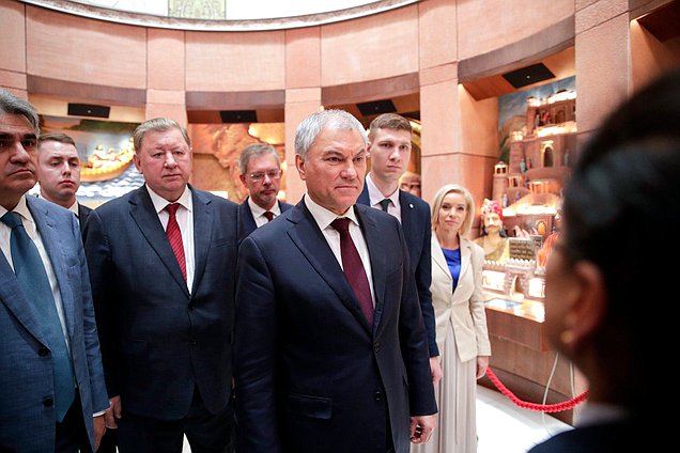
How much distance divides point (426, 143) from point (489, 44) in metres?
1.52

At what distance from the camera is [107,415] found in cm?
203

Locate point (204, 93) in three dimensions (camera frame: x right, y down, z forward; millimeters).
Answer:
(-2349, -2312, 7609)

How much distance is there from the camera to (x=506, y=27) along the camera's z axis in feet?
18.3

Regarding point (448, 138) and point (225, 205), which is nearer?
point (225, 205)

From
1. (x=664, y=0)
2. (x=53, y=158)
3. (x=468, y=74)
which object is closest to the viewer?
(x=53, y=158)

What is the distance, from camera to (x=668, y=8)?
12.0ft

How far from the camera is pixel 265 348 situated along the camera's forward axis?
1541mm

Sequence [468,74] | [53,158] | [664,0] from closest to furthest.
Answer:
[53,158]
[664,0]
[468,74]

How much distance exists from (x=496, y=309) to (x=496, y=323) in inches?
5.5

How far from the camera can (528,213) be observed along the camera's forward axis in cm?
549

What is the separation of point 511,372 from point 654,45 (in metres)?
3.43

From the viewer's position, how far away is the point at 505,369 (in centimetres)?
470

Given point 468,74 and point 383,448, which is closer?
point 383,448

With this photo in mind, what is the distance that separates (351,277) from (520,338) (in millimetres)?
3104

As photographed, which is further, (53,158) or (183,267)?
(53,158)

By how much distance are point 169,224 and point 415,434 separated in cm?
153

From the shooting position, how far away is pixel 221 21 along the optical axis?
7.60 m

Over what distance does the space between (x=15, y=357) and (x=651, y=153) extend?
187 centimetres

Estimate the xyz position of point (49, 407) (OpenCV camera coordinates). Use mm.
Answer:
(-1044, 652, 1575)

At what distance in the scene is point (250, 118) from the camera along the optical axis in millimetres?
7930

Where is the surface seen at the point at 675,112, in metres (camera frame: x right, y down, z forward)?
(0.27, -0.09, 0.36)

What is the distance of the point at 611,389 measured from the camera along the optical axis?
39 centimetres
